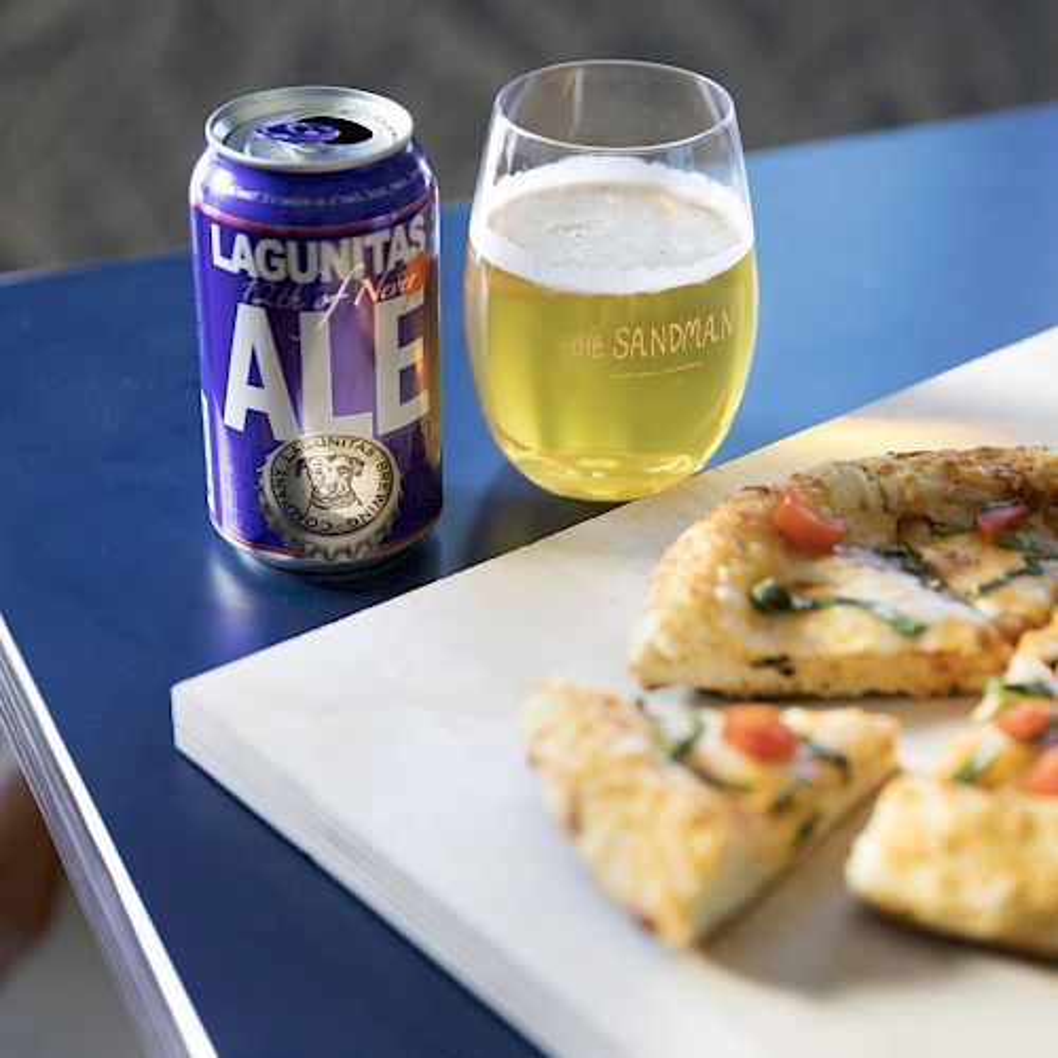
> Depth estimate for the tomato slice located at (805, 523), please.
31.9 inches
> Depth estimate for the pizza slice located at (697, 794), please.
27.8 inches
> Depth estimate for the stemless wine glass located at (610, 276), please.
32.1 inches
> Depth estimate for the beer can located at (318, 324), please.
31.2 inches
> Depth estimate for point (517, 678), please.
30.8 inches
